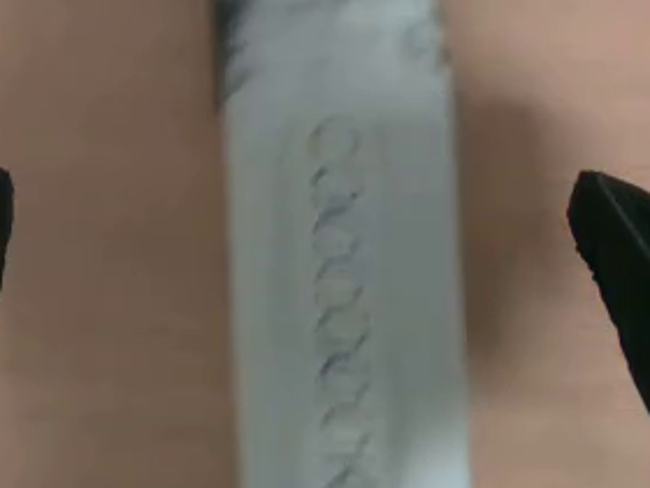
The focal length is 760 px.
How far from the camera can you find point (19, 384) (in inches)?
6.33

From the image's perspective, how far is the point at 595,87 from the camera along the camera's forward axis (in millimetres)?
188

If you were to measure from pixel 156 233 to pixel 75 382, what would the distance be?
3.7cm

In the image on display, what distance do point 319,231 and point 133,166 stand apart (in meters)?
0.05

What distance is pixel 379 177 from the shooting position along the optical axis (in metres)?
0.17

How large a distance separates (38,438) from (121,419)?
0.060ft

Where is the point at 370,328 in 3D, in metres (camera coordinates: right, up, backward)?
(0.009, -0.018, -0.161)

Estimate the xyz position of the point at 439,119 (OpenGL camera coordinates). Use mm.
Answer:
(25, 28, -175)

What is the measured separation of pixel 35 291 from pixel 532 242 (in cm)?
11.3

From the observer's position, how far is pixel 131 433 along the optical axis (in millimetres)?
162

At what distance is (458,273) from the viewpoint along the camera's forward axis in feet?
0.58

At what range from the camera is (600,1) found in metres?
0.19

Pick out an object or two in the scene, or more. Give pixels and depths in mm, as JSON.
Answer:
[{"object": "knife", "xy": [349, 328], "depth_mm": 160}]

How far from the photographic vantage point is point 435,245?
172 mm

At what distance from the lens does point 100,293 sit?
166 mm
